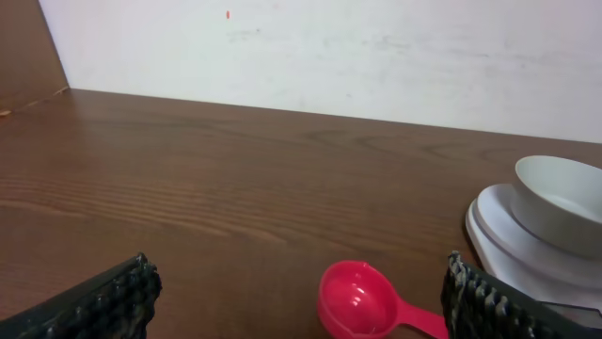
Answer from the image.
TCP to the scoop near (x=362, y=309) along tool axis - 104 mm
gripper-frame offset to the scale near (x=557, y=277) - Right: 223 mm, down: 128 mm, forward: 126 mm
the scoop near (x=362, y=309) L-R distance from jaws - Right: 50 mm
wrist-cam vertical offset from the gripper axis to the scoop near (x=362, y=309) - Down: 141 mm
